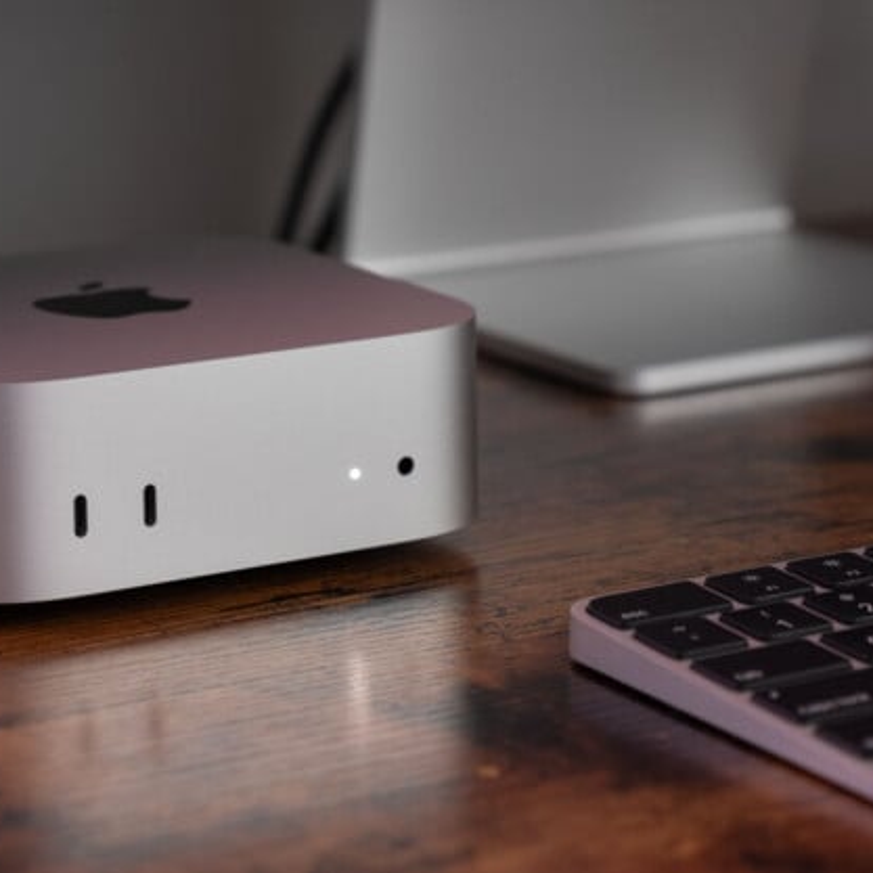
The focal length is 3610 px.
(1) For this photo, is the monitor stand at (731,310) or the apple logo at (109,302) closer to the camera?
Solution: apple logo
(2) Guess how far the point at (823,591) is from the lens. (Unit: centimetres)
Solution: 71.3
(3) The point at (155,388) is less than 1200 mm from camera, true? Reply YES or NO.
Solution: YES
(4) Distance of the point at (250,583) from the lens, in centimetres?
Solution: 76.0
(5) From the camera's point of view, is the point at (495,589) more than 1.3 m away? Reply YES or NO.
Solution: NO
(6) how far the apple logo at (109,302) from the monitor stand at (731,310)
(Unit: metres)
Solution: 0.236
